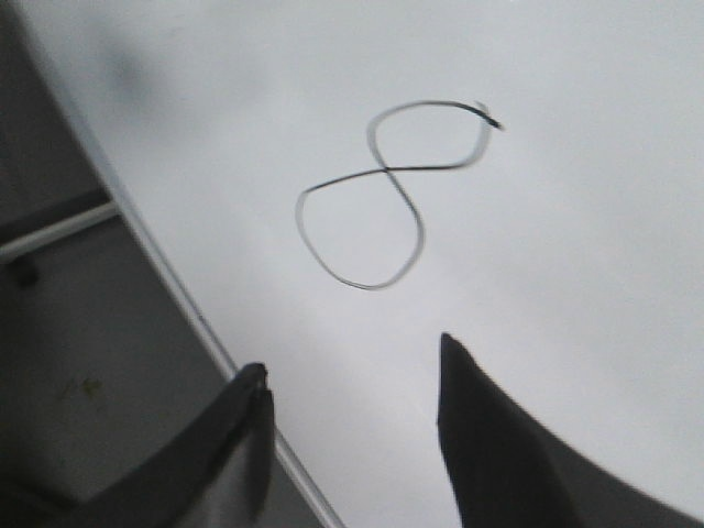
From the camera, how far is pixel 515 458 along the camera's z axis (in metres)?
0.075

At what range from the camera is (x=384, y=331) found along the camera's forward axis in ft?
1.288

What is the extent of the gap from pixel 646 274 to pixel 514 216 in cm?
7.9

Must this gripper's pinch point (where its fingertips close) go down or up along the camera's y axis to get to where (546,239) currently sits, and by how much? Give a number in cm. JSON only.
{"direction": "up", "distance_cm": 3.9}

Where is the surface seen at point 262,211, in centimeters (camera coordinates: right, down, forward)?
(-7.2, -3.3, 45.3)

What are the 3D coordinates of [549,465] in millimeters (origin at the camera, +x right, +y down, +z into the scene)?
(27, 29, 73)

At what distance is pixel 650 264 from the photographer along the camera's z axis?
0.298m

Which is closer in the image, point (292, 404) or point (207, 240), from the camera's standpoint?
point (292, 404)

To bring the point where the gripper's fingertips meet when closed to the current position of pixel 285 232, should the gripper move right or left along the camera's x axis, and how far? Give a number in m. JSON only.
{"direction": "left", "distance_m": 0.054}

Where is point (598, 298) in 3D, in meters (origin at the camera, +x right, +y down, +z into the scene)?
(0.144, 0.027, 0.313)

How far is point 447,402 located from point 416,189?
10.93 inches

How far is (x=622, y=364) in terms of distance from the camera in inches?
12.15

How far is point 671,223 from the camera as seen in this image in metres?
0.291

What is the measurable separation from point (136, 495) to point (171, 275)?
48.2 cm

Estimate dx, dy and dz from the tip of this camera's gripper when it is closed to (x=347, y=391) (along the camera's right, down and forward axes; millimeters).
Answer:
(-4, 75, 297)

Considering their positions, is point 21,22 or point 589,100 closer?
point 589,100

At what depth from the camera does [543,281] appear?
0.330m

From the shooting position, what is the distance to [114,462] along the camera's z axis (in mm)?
1079

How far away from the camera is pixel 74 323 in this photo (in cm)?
120.2

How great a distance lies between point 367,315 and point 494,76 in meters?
0.184

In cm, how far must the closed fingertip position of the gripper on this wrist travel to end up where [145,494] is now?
5.6

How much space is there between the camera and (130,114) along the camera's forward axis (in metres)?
0.542

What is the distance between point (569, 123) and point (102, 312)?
1153mm

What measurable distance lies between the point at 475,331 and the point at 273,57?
26.5 cm

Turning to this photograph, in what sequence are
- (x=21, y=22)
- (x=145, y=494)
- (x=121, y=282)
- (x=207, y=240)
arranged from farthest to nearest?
(x=121, y=282)
(x=21, y=22)
(x=207, y=240)
(x=145, y=494)

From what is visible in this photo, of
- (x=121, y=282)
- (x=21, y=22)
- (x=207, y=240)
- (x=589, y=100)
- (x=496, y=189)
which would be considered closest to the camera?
(x=589, y=100)

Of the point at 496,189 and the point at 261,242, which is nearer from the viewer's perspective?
the point at 496,189
